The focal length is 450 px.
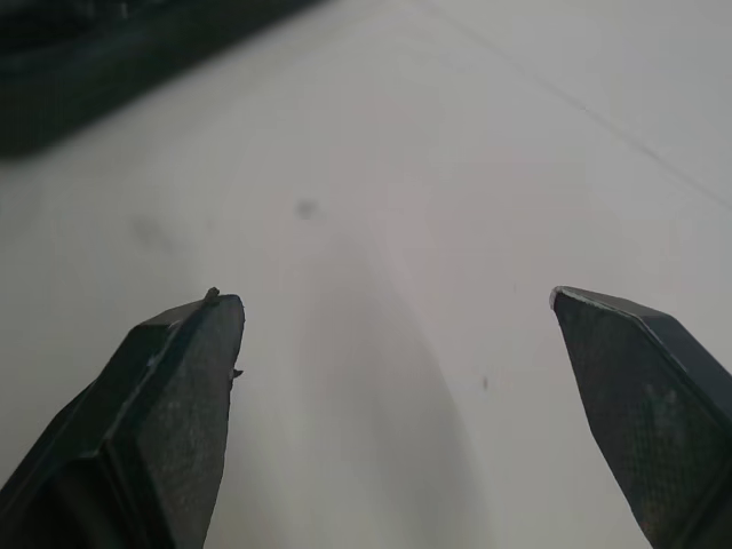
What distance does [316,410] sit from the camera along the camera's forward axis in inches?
4.80

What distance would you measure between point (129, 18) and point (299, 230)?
112 millimetres

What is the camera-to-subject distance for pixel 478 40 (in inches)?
9.12

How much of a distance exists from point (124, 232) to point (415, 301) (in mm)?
93

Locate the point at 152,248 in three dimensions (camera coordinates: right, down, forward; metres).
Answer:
(-0.064, -0.008, 0.136)

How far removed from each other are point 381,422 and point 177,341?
0.236 feet

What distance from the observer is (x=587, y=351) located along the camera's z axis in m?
0.085

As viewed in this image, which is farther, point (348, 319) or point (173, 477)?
point (348, 319)

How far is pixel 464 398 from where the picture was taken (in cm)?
13.1

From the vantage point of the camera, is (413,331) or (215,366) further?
(413,331)

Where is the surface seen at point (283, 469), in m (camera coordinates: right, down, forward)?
(-0.020, 0.048, 0.110)

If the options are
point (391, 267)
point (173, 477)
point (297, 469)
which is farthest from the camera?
point (391, 267)

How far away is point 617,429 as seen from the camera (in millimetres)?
75

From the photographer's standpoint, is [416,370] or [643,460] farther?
[416,370]

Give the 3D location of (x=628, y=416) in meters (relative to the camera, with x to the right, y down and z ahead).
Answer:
(0.042, 0.023, 0.072)

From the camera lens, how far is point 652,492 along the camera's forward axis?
0.067 meters

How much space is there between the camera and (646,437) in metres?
0.068

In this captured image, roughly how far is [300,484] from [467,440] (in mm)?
47

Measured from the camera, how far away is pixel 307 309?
13.7cm

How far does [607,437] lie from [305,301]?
8.9cm

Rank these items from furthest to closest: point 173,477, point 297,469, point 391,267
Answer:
point 391,267 → point 297,469 → point 173,477

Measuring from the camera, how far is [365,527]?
10.9cm

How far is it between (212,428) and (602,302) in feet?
0.237
